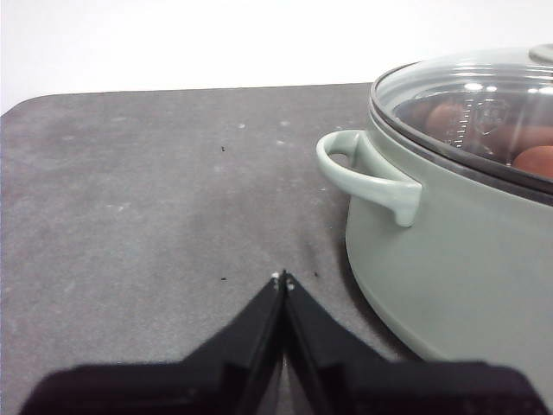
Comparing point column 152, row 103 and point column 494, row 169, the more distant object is point column 152, row 103.
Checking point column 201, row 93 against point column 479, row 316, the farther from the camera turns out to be point column 201, row 93.
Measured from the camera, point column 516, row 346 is 174 mm away.
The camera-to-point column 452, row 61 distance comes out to 304 mm.
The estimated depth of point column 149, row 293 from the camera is 290 mm.
